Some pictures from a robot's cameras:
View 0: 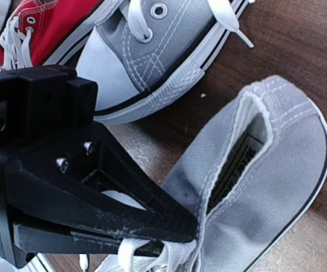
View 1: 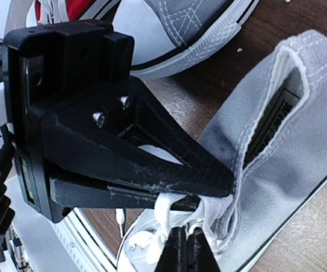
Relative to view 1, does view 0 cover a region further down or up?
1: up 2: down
1
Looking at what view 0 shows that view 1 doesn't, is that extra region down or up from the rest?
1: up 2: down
1
